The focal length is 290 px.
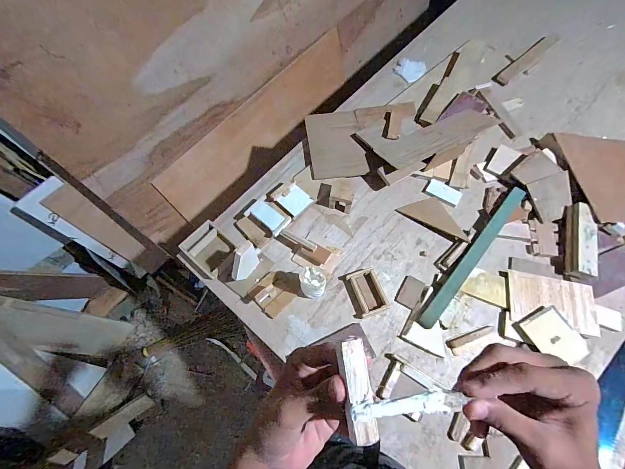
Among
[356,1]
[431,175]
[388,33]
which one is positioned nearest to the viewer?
[431,175]

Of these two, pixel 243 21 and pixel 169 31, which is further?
pixel 243 21

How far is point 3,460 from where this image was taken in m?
1.183

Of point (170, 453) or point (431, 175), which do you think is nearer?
point (431, 175)

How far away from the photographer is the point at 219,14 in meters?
1.091

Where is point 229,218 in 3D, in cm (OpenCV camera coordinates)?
(-25.4, -4.9, 89.9)

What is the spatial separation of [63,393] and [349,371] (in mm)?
1682

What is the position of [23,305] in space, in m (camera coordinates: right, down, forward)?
(-1.146, 0.282, 1.147)

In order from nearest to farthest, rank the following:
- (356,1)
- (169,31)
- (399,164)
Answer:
(399,164)
(169,31)
(356,1)

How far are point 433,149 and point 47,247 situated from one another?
1613mm

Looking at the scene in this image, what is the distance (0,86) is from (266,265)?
833 millimetres

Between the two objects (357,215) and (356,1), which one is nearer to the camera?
(357,215)

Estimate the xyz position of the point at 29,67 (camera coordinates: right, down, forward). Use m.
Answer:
(-0.780, -0.458, 0.803)

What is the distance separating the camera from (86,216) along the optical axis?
3.855 feet

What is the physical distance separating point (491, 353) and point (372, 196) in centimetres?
71.1

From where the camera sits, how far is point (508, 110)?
1.063 metres

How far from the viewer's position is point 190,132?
120.7 cm

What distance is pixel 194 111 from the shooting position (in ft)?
3.904

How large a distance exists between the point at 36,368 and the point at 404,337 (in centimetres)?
149.8

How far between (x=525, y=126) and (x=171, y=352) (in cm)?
178.6

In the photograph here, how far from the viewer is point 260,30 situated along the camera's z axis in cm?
124.9

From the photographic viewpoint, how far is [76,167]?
942 mm

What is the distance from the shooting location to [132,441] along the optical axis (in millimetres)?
1307
